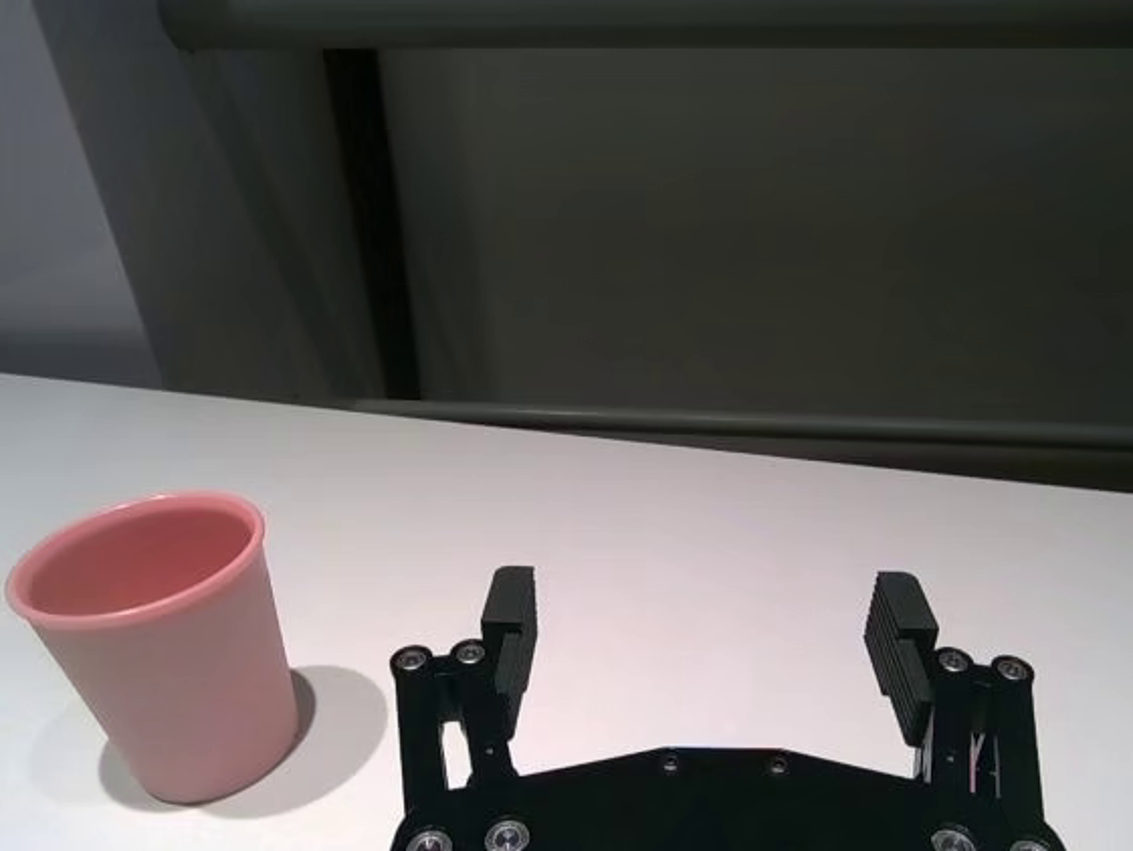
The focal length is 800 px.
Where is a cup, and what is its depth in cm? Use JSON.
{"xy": [168, 639], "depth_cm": 21.8}
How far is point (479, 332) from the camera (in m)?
0.944
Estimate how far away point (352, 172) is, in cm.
88.9
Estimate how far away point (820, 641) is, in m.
0.323
